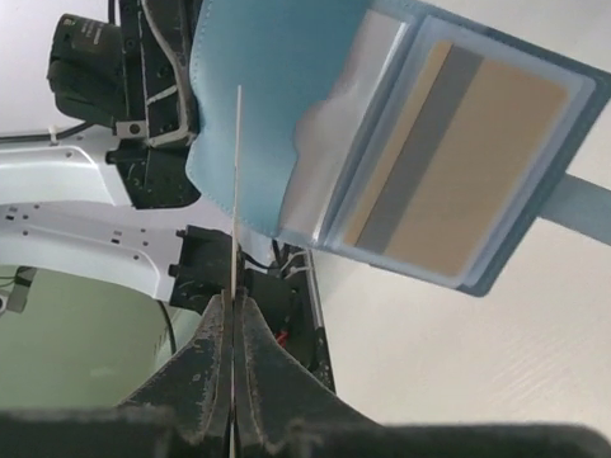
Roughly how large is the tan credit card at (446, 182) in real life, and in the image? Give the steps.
Actual size ≈ 7.6 cm
Edges: (407, 263), (505, 62)
Apparent size = √((505 − 407)² + (263 − 62)²) = 224 px
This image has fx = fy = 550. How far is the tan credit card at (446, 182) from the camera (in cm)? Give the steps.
Distance from the camera = focal length × actual size / apparent size = 550 × 7.6 / 224 = 18.7 cm
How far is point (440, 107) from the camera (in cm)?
17.7
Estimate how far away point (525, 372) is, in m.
0.32
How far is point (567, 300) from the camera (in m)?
0.31
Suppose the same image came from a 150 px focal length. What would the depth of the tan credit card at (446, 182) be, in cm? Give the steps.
Distance from the camera = focal length × actual size / apparent size = 150 × 7.6 / 224 = 5.1 cm
